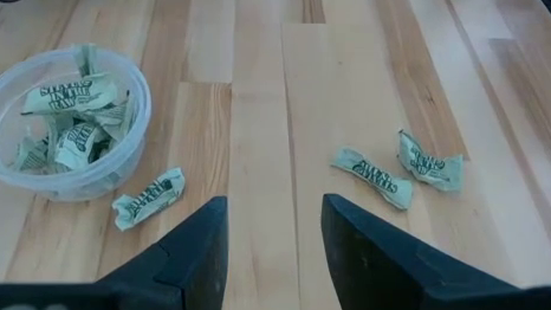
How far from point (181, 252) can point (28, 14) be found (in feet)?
1.252

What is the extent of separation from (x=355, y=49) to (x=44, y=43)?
0.281 metres

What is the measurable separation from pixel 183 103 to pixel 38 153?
0.111m

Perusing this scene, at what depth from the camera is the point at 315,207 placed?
0.261 m

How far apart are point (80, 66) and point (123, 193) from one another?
0.298ft

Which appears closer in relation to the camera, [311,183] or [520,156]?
[311,183]

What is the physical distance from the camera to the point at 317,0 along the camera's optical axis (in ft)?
1.282

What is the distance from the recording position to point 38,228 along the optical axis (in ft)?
0.762

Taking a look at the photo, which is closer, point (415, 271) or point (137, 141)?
point (415, 271)

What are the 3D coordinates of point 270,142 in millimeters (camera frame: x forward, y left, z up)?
(287, 5, 9)

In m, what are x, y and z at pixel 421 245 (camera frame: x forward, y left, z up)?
(0.077, -0.028, -0.017)

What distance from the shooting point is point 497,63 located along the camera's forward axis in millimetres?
360

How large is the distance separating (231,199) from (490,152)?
7.82 inches

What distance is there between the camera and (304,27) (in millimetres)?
365

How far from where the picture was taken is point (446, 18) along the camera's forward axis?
1.283 feet

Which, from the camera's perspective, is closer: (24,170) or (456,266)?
(456,266)

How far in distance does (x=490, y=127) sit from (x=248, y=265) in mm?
221

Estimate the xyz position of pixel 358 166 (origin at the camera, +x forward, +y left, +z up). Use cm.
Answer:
(27.6, -5.8, -0.8)

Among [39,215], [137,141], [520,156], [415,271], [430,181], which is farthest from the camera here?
[520,156]

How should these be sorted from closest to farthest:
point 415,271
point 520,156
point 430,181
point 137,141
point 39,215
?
point 415,271
point 137,141
point 39,215
point 430,181
point 520,156

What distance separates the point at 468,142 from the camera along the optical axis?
304mm

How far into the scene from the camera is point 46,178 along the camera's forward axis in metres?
0.194

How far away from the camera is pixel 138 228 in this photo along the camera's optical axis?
0.786 feet
